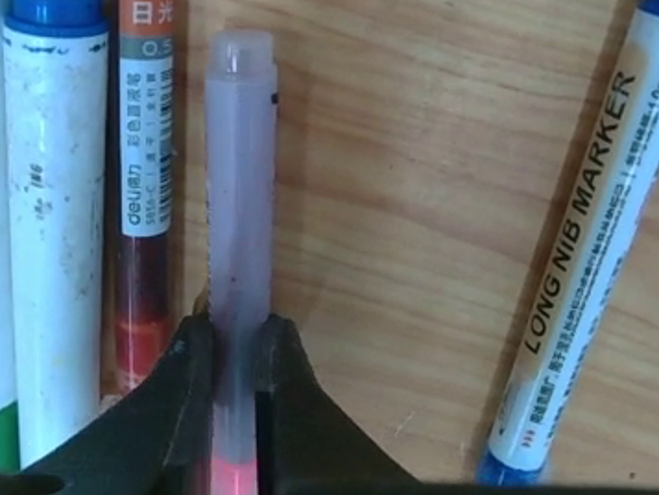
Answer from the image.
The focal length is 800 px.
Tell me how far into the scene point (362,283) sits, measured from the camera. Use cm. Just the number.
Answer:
14.8
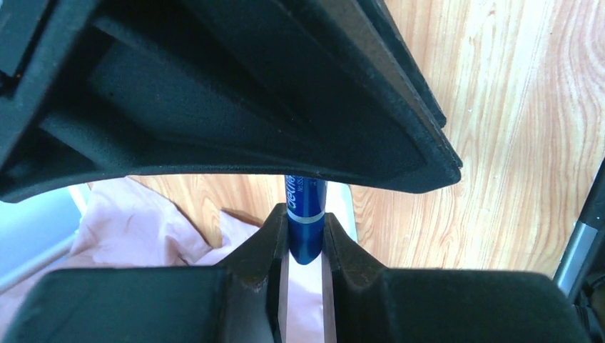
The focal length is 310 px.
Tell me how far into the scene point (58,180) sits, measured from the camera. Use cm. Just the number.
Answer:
7.8
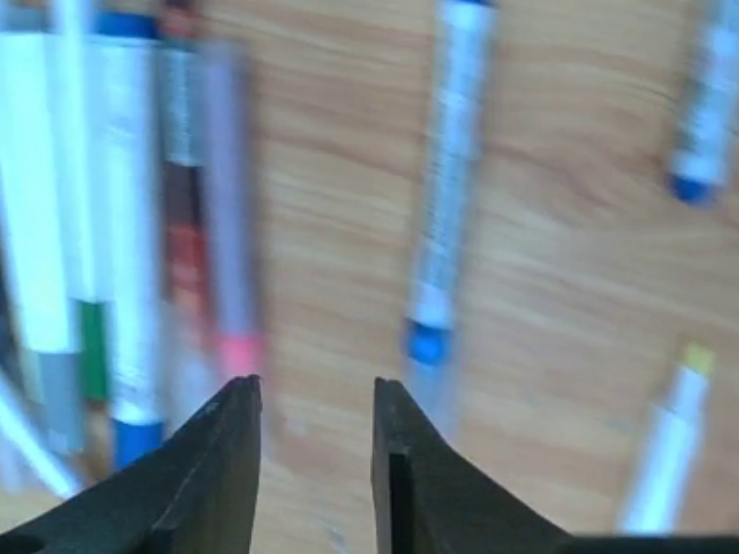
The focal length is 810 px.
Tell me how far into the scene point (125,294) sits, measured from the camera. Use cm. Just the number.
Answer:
22.5
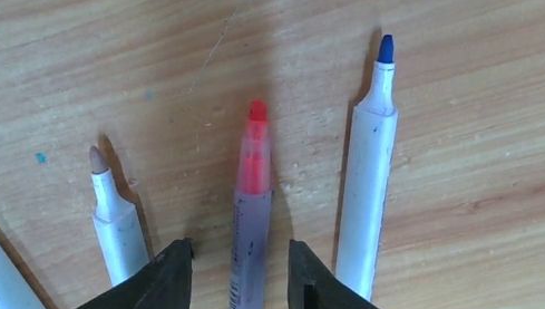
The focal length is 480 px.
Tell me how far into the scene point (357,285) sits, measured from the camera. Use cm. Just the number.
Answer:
15.7
